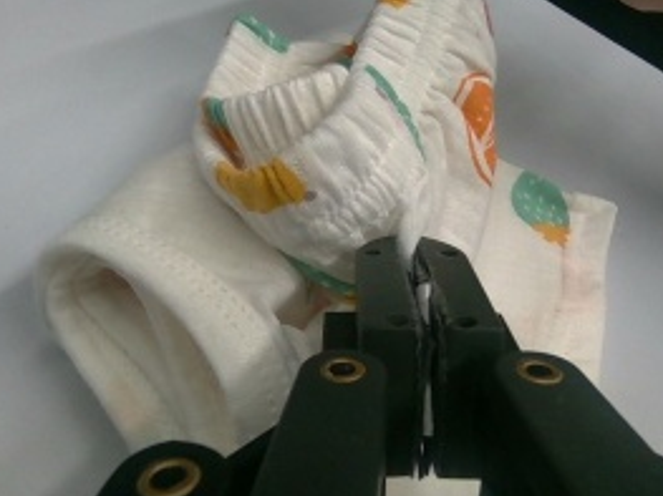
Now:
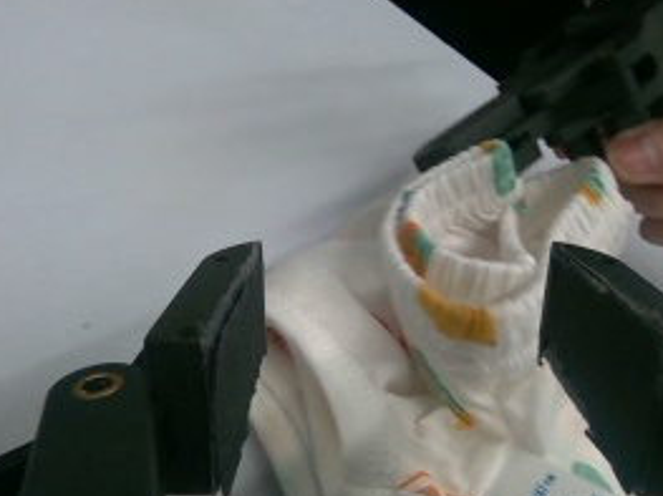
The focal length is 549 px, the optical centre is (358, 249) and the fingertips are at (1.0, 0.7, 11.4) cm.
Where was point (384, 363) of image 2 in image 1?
[272, 282]
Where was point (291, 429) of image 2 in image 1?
[152, 394]
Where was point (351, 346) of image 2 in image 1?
[226, 269]
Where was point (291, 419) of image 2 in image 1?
[152, 382]
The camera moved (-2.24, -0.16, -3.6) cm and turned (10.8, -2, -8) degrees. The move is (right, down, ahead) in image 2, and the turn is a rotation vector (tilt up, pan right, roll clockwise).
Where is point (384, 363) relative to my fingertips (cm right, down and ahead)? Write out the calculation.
In image 1: (272, 282)
Lens distortion: small
With the camera's turn undone = (272, 282) rotated by (-10.8, 2, 8) degrees = (278, 376)
Parallax in x = 278 - 384 = -106 px
Pixels from centre = 278 - 358 = -80 px
Depth = (focal length · move right - pixels from centre · move ahead) / parallax = (549 · (-2.24) - (-80) · (-3.6)) / (-106) = (-1229.76 - 288) / (-106) = -1517.76 / (-106) = 14.3 cm
Right of the camera = (x - centre x) · depth / focal length = (384 - 358) · 14.3 / 549 = 0.7 cm
Down from the camera = (y - centre y) · depth / focal length = (363 - 249) · 14.3 / 549 = 3.0 cm
From the fingertips = (right, down, depth) - fingertips = (0.7, 3.0, 14.3) - (1.0, 0.7, 11.4) = (-0.3, 2.3, 2.9) cm
If I closed now, would that point be between the fingertips? no
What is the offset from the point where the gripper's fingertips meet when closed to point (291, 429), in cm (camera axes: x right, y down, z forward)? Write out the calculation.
In image 1: (152, 394)
Lens distortion: small
With the camera's turn undone = (152, 394) rotated by (-10.8, 2, 8) degrees = (134, 477)
Parallax in x = 134 - 291 = -157 px
Pixels from centre = 134 - 358 = -224 px
Depth = (focal length · move right - pixels from centre · move ahead) / parallax = (549 · (-2.24) - (-224) · (-3.6)) / (-157) = (-1229.76 - 806.4) / (-157) = -2036.16 / (-157) = 13.0 cm
Right of the camera = (x - centre x) · depth / focal length = (291 - 358) · 13.0 / 549 = -1.6 cm
Down from the camera = (y - centre y) · depth / focal length = (429 - 249) · 13.0 / 549 = 4.3 cm
From the fingertips = (right, down, depth) - fingertips = (-1.6, 4.3, 13.0) - (1.0, 0.7, 11.4) = (-2.6, 3.6, 1.6) cm
If I closed now, would that point be between the fingertips? no
